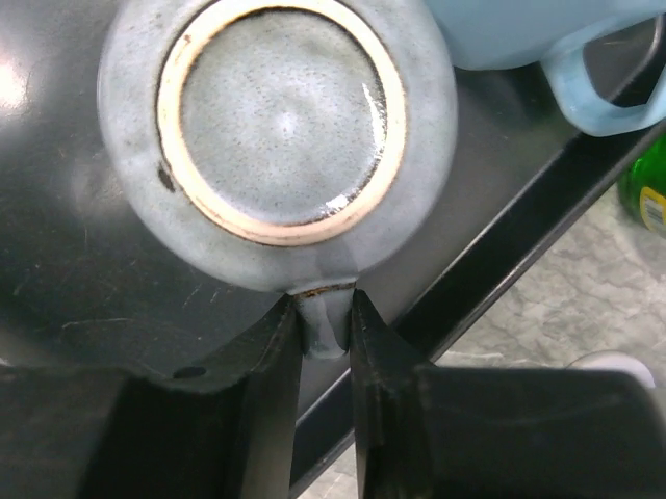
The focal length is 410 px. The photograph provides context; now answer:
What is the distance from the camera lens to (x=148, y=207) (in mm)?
97

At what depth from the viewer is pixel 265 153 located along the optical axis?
9.2 cm

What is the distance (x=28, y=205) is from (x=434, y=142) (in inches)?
6.56

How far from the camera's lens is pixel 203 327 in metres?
0.191

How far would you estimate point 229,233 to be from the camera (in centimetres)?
9.7

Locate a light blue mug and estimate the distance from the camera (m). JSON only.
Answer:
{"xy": [531, 42], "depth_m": 0.120}

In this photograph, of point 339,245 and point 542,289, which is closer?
point 339,245

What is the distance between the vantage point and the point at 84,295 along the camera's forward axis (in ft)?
0.593

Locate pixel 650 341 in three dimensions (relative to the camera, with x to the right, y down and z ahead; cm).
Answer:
(17.0, 5.2, 22.2)

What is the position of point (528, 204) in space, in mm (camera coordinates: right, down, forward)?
(85, -20, 185)

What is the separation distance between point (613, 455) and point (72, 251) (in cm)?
19.9

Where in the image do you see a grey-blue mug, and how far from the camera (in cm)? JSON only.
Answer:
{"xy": [279, 126], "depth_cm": 9.1}

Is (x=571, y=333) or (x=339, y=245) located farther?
(x=571, y=333)

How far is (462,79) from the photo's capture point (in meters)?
0.173

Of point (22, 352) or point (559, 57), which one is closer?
point (559, 57)

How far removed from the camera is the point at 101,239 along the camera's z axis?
0.574ft

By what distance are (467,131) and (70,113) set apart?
0.164 metres

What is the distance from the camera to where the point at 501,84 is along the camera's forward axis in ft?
0.573

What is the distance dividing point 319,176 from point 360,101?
1.9 centimetres
